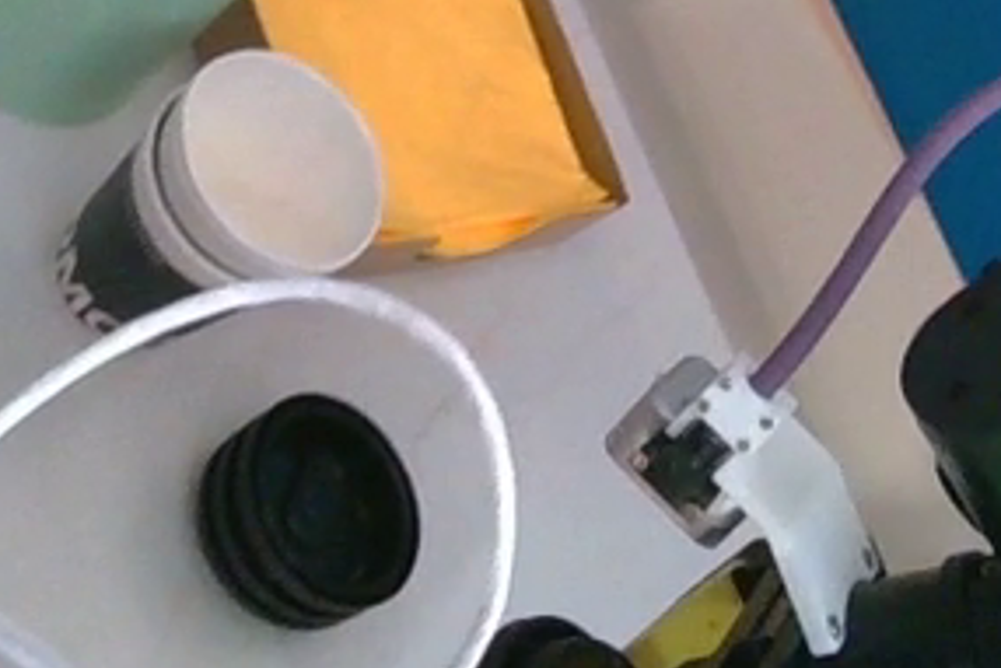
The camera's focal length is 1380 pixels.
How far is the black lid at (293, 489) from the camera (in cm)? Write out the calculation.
True size ≈ 8.6 cm
Opposite edges: (259, 421), (356, 614)
Apparent size = √((356 − 259)² + (614 − 421)²) = 216 px
Depth = focal length × true size ÷ apparent size = 1380 × 8.6 ÷ 216 = 54.9 cm
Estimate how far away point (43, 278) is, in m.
0.56
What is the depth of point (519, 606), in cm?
65.2
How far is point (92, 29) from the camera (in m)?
0.54
